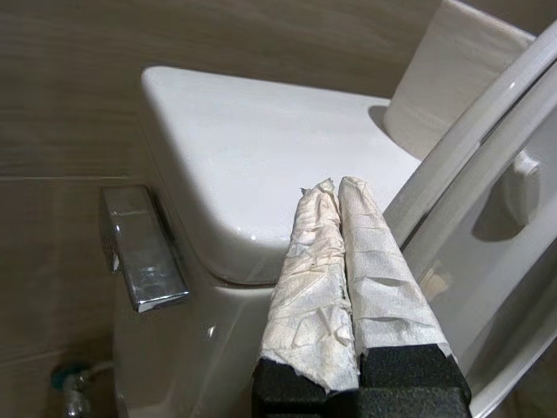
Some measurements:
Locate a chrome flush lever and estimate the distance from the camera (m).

(141, 247), 0.20 metres

